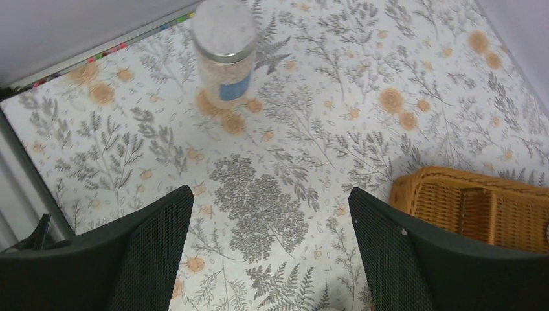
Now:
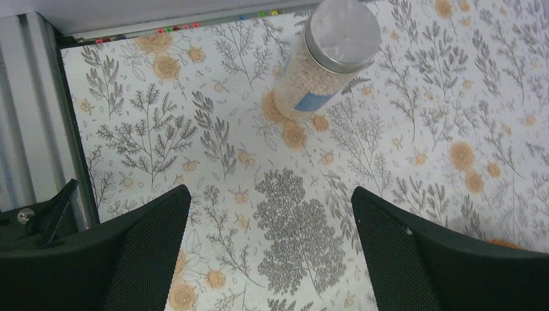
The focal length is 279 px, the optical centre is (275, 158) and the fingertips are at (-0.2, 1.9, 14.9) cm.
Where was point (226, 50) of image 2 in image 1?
[151, 64]
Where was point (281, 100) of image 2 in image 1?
[209, 95]
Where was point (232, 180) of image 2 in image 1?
[187, 177]
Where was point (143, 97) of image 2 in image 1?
[87, 126]
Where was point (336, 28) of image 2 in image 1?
[215, 26]
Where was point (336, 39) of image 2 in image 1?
[218, 35]
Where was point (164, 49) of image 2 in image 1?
[94, 78]
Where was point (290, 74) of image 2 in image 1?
[201, 72]
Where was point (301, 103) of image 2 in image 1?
[222, 94]
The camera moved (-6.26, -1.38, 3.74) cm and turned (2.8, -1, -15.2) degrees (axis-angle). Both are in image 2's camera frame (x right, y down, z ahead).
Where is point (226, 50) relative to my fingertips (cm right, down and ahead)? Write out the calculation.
Match in image 1: (151, 64)
Lens distortion: small
With the camera's turn undone = (151, 64) rotated by (-2.8, 1, 15.2) degrees = (185, 52)
Parallax in x = 185 - 226 = -41 px
Pixels from centre = 185 - 275 = -90 px
Depth = (focal length * move right - pixels from centre * move ahead) / parallax = (279 * (-6.26) - (-90) * 3.74) / (-41) = (-1746.54 - (-336.6)) / (-41) = -1409.94 / (-41) = 34.4 cm
Right of the camera ~ -6.2 cm
Down from the camera ~ -13.3 cm
From the fingertips = (right, down, depth) - fingertips = (-6.2, -13.3, 34.4) - (-0.2, 1.9, 14.9) = (-6.0, -15.2, 19.5) cm
Would closing now pinch that exact spot? no
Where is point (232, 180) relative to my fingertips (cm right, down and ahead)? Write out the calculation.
Match in image 1: (187, 177)
Lens distortion: small
With the camera's turn undone = (187, 177) rotated by (-2.8, 1, 15.2) degrees = (188, 167)
Parallax in x = 188 - 232 = -44 px
Pixels from centre = 188 - 275 = -87 px
Depth = (focal length * move right - pixels from centre * move ahead) / parallax = (279 * (-6.26) - (-87) * 3.74) / (-44) = (-1746.54 - (-325.38)) / (-44) = -1421.16 / (-44) = 32.3 cm
Right of the camera = (x - centre x) * depth / focal length = (232 - 275) * 32.3 / 279 = -5.0 cm
Down from the camera = (y - centre y) * depth / focal length = (180 - 158) * 32.3 / 279 = 2.5 cm
From the fingertips = (right, down, depth) - fingertips = (-5.0, 2.5, 32.3) - (-0.2, 1.9, 14.9) = (-4.8, 0.6, 17.4) cm
Would closing now pinch that exact spot? no
